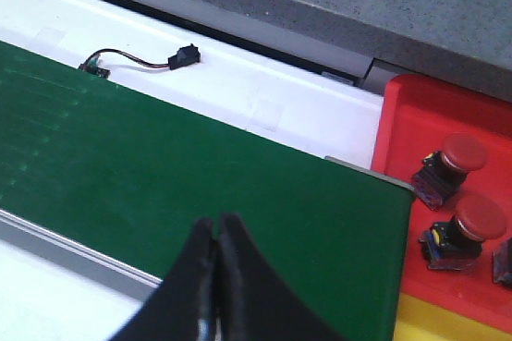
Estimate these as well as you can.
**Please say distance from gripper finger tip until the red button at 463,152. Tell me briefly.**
The straight-line distance between the gripper tips and the red button at 463,152 is 14 in.

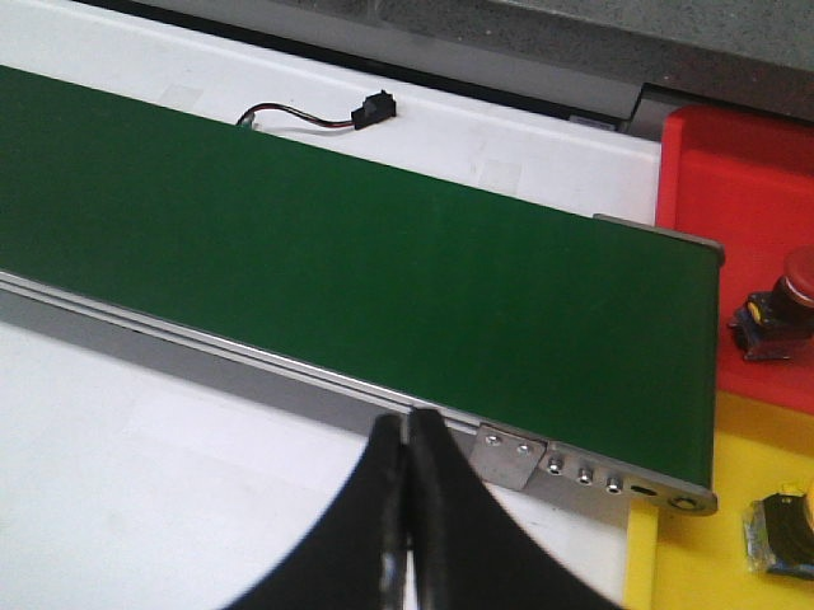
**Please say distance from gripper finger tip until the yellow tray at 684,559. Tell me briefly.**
The straight-line distance between the gripper tips and the yellow tray at 684,559 is 11 in.

